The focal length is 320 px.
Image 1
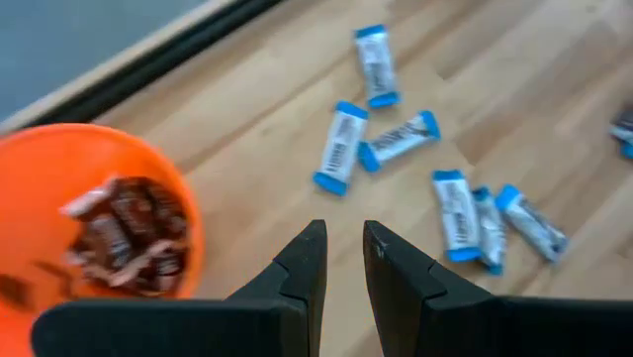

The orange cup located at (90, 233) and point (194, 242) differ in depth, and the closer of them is point (194, 242).
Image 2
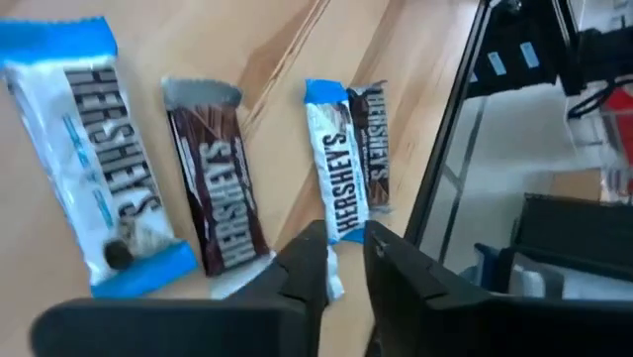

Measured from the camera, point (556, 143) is 319.1 centimeters away.
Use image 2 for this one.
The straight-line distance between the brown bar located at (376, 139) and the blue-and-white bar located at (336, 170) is 4.0 centimeters.
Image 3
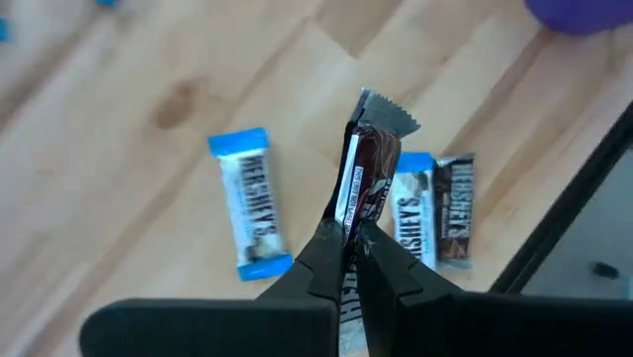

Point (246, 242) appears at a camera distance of 20.8 centimeters.
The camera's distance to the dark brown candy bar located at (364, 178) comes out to 9.9 centimeters.
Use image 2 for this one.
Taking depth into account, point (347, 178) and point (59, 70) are 13.3 centimeters apart.
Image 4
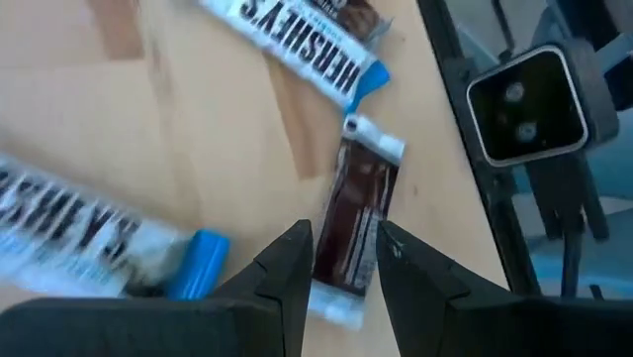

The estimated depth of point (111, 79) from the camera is 10.3 centimeters.
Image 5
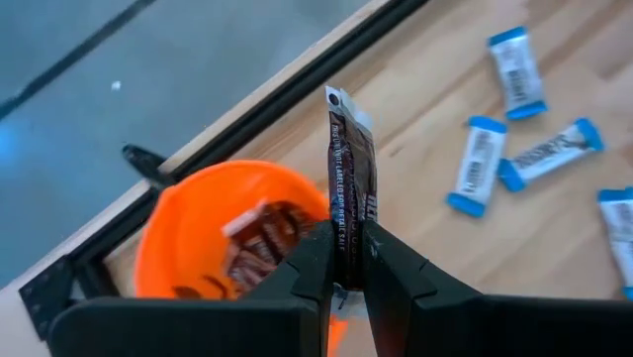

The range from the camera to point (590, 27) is 31.7 centimeters.
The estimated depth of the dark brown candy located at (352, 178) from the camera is 10.8 centimeters.
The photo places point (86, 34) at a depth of 152.1 centimeters.
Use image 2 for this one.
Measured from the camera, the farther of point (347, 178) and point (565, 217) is point (565, 217).
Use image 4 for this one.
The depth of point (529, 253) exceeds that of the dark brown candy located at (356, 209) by 4.1 centimeters.
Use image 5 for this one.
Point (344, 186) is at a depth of 10.7 centimeters.
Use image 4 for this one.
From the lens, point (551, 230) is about 15.7 centimeters away.
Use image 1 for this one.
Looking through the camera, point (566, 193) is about 36.3 centimeters away.
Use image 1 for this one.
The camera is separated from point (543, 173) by 36.4 centimeters.
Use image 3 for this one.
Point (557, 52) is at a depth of 23.4 centimeters.
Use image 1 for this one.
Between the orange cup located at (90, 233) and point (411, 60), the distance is 35.9 centimeters.
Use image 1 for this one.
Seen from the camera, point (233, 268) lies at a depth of 29.8 centimeters.
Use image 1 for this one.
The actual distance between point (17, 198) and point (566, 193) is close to 50.9 centimeters.
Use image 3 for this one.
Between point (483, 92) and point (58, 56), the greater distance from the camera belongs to point (483, 92).
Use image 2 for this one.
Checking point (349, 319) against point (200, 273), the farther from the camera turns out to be point (349, 319).
